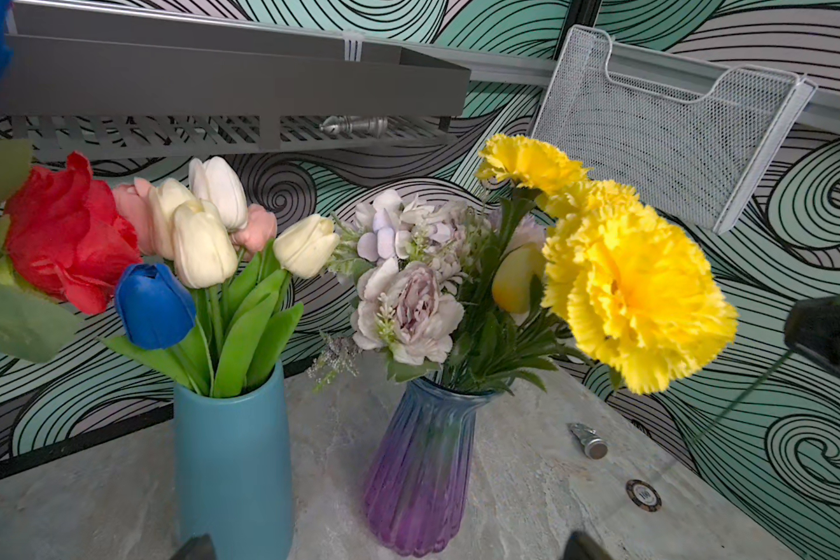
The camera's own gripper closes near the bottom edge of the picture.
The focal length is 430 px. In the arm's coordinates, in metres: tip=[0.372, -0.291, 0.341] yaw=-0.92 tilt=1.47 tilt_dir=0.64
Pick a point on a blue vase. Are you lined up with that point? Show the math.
Blue vase: at (232, 433)
Where the gripper would land if it went straight down: below the image
Error right in the image ≈ -0.086 m
Error up in the image ≈ 0.145 m
Image right, in the arm's axes = (cos(yaw), sin(yaw)) = (cos(-0.92), sin(-0.92)) = (0.606, -0.796)
Image up, in the arm's axes = (-sin(yaw), cos(yaw)) = (0.796, 0.606)
Move = error right × image right + error up × image up = -0.086 × (0.606, -0.796) + 0.145 × (0.796, 0.606) = (0.063, 0.156) m
New position = tip + move = (0.372, -0.291) + (0.063, 0.156) = (0.435, -0.135) m
Distance to move = √(0.063² + 0.156²) = 0.168 m
Lined up (within 0.02 m)? 0.168 ≥ 0.02, so no
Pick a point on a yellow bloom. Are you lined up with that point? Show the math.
Yellow bloom: at (520, 160)
Where the gripper would land if it went straight down: below the image
Error right in the image ≈ 0.078 m
Error up in the image ≈ 0.211 m
Image right, in the arm's axes = (cos(yaw), sin(yaw)) = (cos(-0.92), sin(-0.92)) = (0.606, -0.796)
Image up, in the arm's axes = (-sin(yaw), cos(yaw)) = (0.796, 0.606)
Move = error right × image right + error up × image up = 0.078 × (0.606, -0.796) + 0.211 × (0.796, 0.606) = (0.215, 0.066) m
New position = tip + move = (0.372, -0.291) + (0.215, 0.066) = (0.587, -0.225) m
Distance to move = √(0.215² + 0.066²) = 0.225 m
Lined up (within 0.02 m)? 0.225 ≥ 0.02, so no
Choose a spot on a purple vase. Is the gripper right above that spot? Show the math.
Purple vase: at (415, 499)
Where the gripper would land if it went straight down: below the image
Error right in the image ≈ 0.059 m
Error up in the image ≈ 0.186 m
Image right, in the arm's axes = (cos(yaw), sin(yaw)) = (cos(-0.92), sin(-0.92)) = (0.606, -0.796)
Image up, in the arm's axes = (-sin(yaw), cos(yaw)) = (0.796, 0.606)
Move = error right × image right + error up × image up = 0.059 × (0.606, -0.796) + 0.186 × (0.796, 0.606) = (0.184, 0.066) m
New position = tip + move = (0.372, -0.291) + (0.184, 0.066) = (0.556, -0.225) m
Distance to move = √(0.184² + 0.066²) = 0.195 m
Lined up (within 0.02 m)? 0.195 ≥ 0.02, so no
